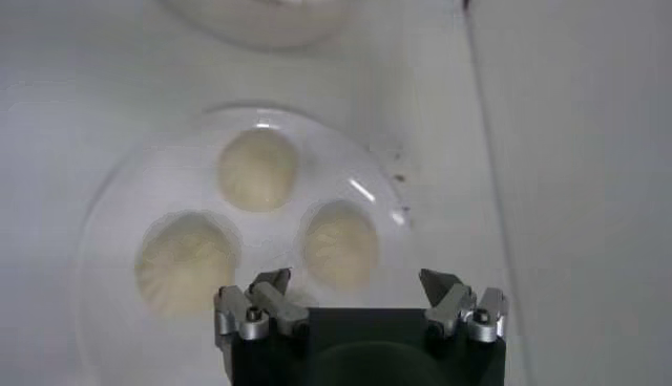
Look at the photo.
Query: Please give distance of pixel <615, 204> from pixel <224, 201>. (in millimeters) Tell me briefly.
Result: Straight line: 394 millimetres.
Query: 700 millimetres: is pixel <315, 285> farther than that from the camera?
Result: No.
Query: Now determine: pixel <633, 309> or pixel <485, 181>, which is farther from the camera? Tell me briefly.
Result: Pixel <485, 181>.
Query: Which of these is closer to the viewer: pixel <615, 204> or pixel <488, 231>? Tell me briefly.
Result: That's pixel <615, 204>.
Query: From where this photo was taken, how far away is pixel <224, 201>, in millimeters? Tell me briefly.
Result: Estimated at 337 millimetres.
Query: Could you work out the distance between pixel <488, 231> and pixel <485, 181>, in millimeters? Tell me briefly.
Result: About 63 millimetres, straight-line.
